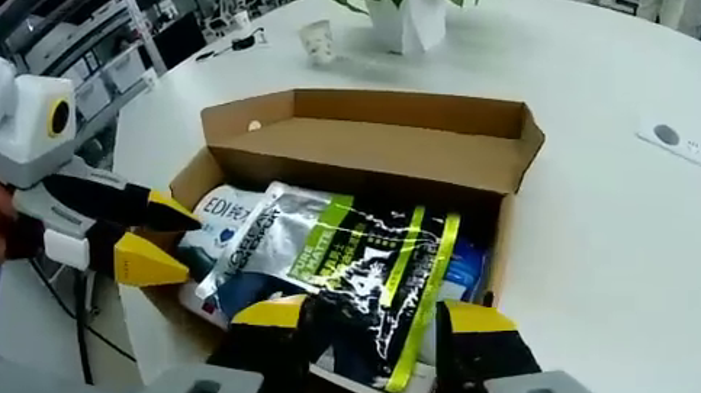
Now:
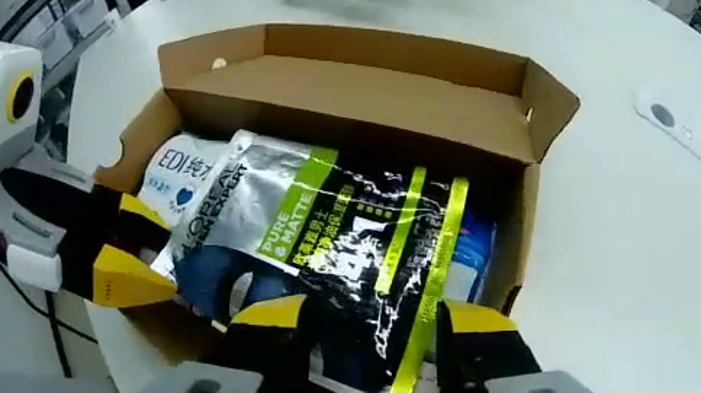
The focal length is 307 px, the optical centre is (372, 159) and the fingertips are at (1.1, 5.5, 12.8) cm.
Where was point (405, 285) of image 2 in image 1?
[404, 300]
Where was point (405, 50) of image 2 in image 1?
[416, 107]
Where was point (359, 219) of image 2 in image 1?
[369, 249]
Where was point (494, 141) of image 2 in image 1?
[478, 178]
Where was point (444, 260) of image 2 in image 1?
[437, 279]
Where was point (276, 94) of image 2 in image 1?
[303, 152]
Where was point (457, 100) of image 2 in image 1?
[459, 149]
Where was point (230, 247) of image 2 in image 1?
[264, 273]
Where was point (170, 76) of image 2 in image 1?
[213, 136]
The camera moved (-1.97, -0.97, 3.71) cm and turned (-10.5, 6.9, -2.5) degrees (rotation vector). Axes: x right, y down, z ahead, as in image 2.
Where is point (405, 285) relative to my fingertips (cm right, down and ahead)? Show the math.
In image 1: (404, 300)
Lens distortion: too large to triangulate
Depth ≈ 13.0 cm
Right of the camera ≈ 1.5 cm
Down from the camera ≈ 5.7 cm
From the fingertips = (right, down, depth) − fingertips = (1.5, 5.7, 13.0) − (1.1, 5.5, 12.8) = (0.4, 0.2, 0.2) cm
Between the fingers? yes
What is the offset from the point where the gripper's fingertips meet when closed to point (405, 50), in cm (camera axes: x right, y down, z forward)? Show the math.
In image 1: (416, 107)
Lens distortion: small
Corrected for the turn = (416, 107) rotated by (10.5, -6.9, 2.5) degrees = (383, 49)
Disparity in x = 383 − 405 = -22 px
Pixels from centre = 383 − 372 = 11 px
Depth = (focal length × move right − pixels from centre × move ahead) ÷ disparity = (307 × (-1.97) − 11 × 3.71) ÷ (-22) = (-604.79 − 40.81) ÷ (-22) = -645.6 ÷ (-22) = 29.3 cm
Right of the camera ≈ 3.3 cm
Down from the camera ≈ -11.0 cm
From the fingertips = (right, down, depth) − fingertips = (3.3, -11.0, 29.3) − (1.1, 5.5, 12.8) = (2.2, -16.5, 16.5) cm
Between the fingers? no
